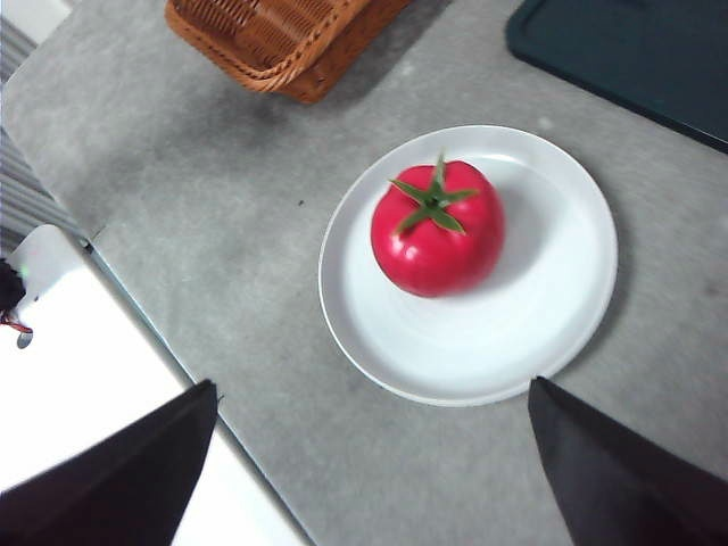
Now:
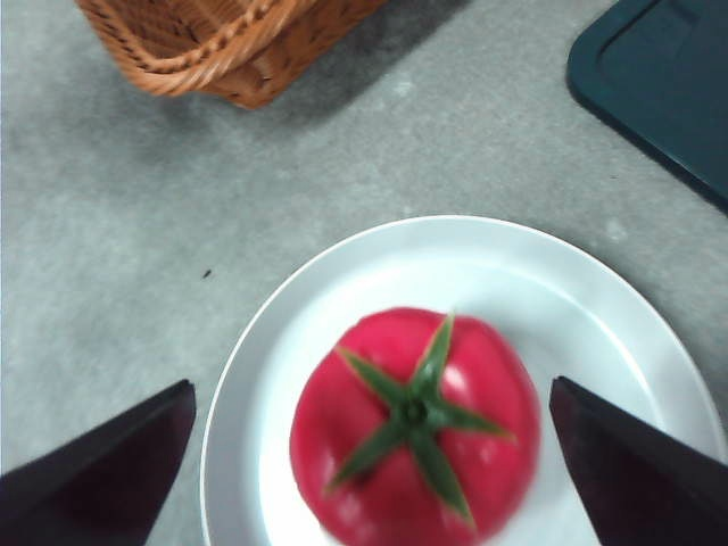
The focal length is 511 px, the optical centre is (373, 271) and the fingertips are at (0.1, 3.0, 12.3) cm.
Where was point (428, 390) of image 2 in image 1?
[438, 190]
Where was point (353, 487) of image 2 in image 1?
[403, 235]
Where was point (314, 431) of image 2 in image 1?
[382, 220]
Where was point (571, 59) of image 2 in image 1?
[508, 33]
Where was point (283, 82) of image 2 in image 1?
[332, 81]
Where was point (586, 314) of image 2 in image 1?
[534, 171]
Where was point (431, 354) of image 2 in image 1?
[437, 174]
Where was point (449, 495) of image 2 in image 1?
[453, 227]
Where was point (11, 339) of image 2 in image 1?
[181, 267]
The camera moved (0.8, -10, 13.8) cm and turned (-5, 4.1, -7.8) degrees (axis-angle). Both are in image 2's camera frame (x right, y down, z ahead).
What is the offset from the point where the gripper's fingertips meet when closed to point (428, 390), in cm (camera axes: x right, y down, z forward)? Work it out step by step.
In image 1: (438, 190)
Lens distortion: small
With the camera's turn undone = (438, 190) rotated by (5, -4.1, 7.8) degrees = (416, 152)
Disparity in y = 152 - 390 = -238 px
Pixels from centre = 152 - 271 = -119 px
Depth = (focal length × move down - pixels from centre × move ahead) / disparity = (511 × (-10) - (-119) × 13.8) / (-238) = (-5110 - (-1642.2)) / (-238) = -3467.8 / (-238) = 14.6 cm
Right of the camera = (x - centre x) × depth / focal length = (428 - 373) × 14.6 / 511 = 1.6 cm
Down from the camera = (y - centre y) × depth / focal length = (390 - 271) × 14.6 / 511 = 3.4 cm
Offset = (right, down, depth) - fingertips = (1.6, 3.4, 14.6) - (0.1, 3.0, 12.3) = (1.5, 0.4, 2.3) cm
If I closed now, would that point be between the fingertips? no
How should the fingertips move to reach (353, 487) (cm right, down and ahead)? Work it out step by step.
In image 1: (403, 235)
Lens distortion: small
With the camera's turn undone = (403, 235) rotated by (5, -4.1, 7.8) degrees = (374, 192)
Disparity in y = 192 - 487 = -295 px
Pixels from centre = 192 - 271 = -79 px
Depth = (focal length × move down - pixels from centre × move ahead) / disparity = (511 × (-10) - (-79) × 13.8) / (-295) = (-5110 - (-1090.2)) / (-295) = -4019.8 / (-295) = 13.6 cm
Right of the camera = (x - centre x) × depth / focal length = (353 - 373) × 13.6 / 511 = -0.5 cm
Down from the camera = (y - centre y) × depth / focal length = (487 - 271) × 13.6 / 511 = 5.7 cm
Offset = (right, down, depth) - fingertips = (-0.5, 5.7, 13.6) - (0.1, 3.0, 12.3) = (-0.6, 2.7, 1.3) cm
If I closed now, would that point be between the fingertips? no
